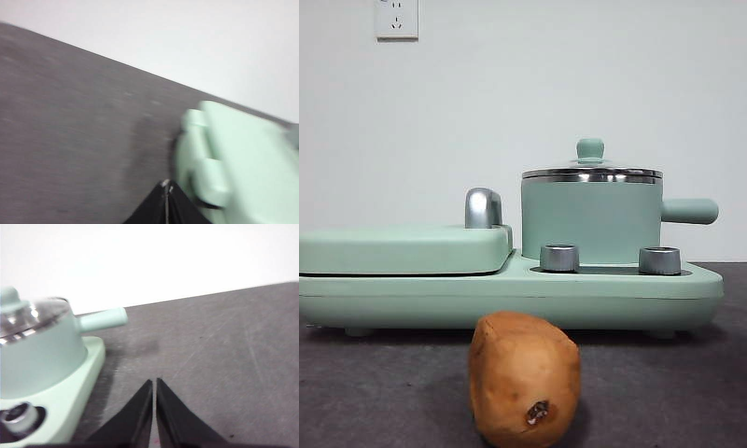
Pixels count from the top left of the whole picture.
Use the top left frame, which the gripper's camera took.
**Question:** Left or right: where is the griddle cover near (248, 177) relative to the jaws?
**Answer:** right

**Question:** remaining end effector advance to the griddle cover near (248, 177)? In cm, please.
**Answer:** 11.5 centimeters

